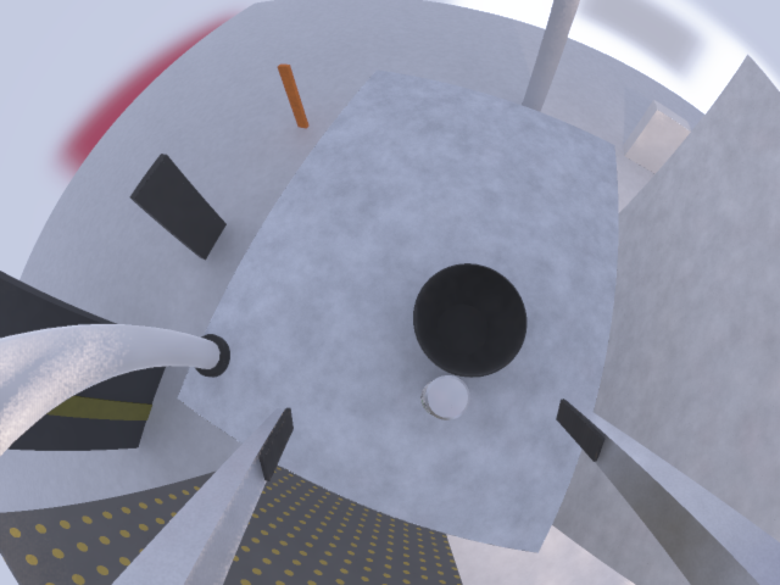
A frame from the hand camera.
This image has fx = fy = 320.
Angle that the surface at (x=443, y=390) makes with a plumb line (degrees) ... 90
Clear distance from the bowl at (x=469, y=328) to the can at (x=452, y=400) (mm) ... 6
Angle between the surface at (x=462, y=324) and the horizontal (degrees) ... 0
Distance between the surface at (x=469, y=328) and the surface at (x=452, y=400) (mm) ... 182
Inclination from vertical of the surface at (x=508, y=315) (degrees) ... 28
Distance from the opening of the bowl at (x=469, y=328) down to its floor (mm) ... 83
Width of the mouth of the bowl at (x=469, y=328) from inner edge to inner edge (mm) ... 186
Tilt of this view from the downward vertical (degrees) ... 19
